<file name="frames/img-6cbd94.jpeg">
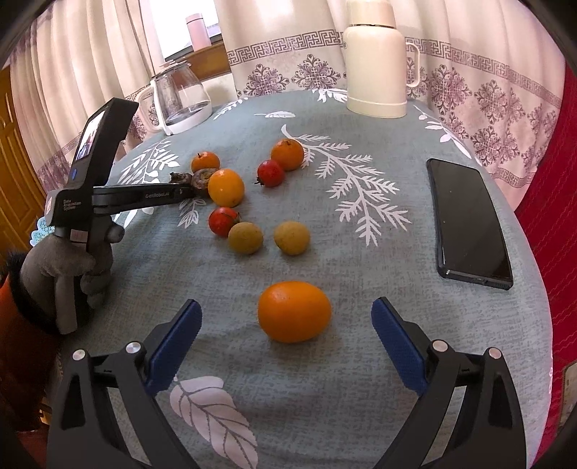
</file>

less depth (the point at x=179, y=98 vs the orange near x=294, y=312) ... the orange near x=294, y=312
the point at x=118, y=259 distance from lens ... 20.3 cm
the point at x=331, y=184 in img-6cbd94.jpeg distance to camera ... 22.0 cm
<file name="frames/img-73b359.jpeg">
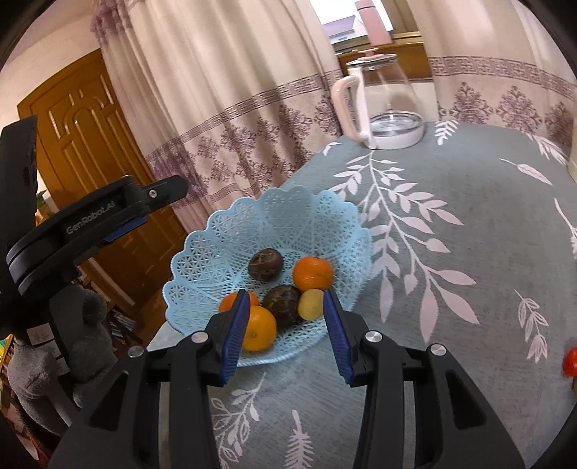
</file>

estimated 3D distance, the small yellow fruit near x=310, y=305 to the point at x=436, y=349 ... 12.3 cm
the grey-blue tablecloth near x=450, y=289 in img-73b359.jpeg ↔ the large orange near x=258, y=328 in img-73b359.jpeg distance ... 17.2 cm
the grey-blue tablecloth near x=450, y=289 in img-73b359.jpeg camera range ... 15.9 cm
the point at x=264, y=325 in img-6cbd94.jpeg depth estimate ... 11.6 cm
